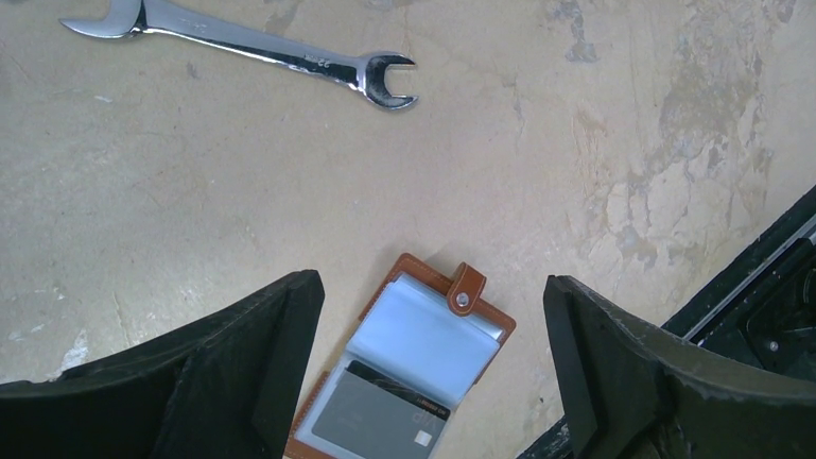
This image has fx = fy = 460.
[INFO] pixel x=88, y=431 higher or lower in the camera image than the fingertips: lower
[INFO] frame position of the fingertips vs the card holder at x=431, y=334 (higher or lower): higher
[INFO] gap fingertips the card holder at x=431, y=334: 0.19 metres
